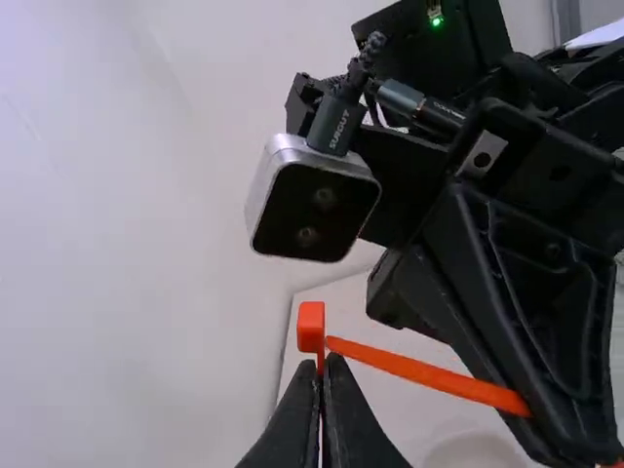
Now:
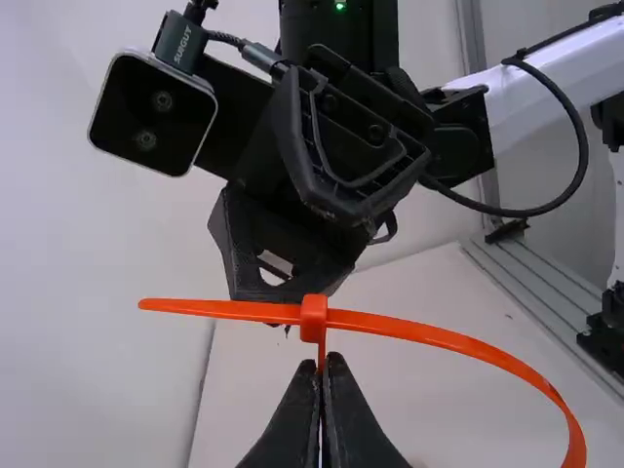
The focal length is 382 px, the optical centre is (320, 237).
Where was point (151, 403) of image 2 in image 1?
[240, 367]
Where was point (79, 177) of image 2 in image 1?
[172, 163]
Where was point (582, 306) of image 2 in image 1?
out of view
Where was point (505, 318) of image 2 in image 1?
hidden
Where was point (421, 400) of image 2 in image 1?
hidden
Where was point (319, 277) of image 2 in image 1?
moved
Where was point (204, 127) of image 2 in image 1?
moved
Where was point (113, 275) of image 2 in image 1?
[204, 251]
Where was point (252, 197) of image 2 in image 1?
moved
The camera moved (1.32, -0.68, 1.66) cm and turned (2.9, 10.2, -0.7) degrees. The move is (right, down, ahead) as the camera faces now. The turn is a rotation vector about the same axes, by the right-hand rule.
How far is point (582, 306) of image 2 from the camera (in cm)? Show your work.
In image 1: out of view, so can't triangulate
Estimated depth ≈ 65.9 cm
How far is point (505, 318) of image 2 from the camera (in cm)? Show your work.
In image 1: hidden, so can't triangulate
Estimated depth ≈ 73.0 cm
